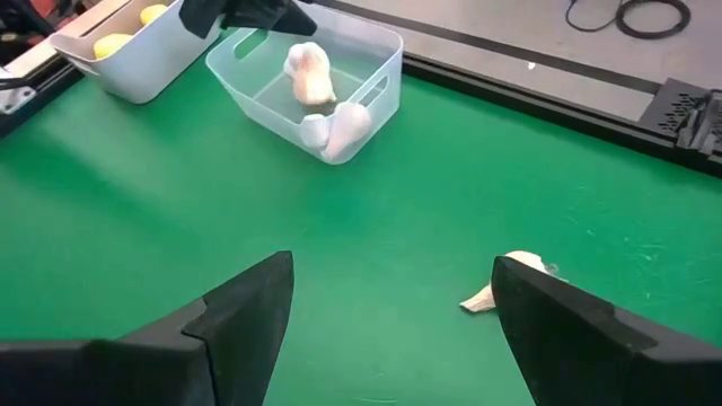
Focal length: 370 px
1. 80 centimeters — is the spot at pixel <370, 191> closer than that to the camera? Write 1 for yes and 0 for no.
1
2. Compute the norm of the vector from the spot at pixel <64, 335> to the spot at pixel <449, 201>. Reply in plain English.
It's about 40 centimeters.
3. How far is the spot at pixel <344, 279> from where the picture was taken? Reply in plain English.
It's 34 centimeters away.
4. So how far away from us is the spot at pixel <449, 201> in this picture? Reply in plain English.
It's 37 centimeters away.
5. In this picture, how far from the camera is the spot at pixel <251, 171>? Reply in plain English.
Approximately 43 centimeters.
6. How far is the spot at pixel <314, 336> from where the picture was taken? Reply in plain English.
Somewhere near 32 centimeters.
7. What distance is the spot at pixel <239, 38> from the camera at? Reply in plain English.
Estimated at 43 centimeters.
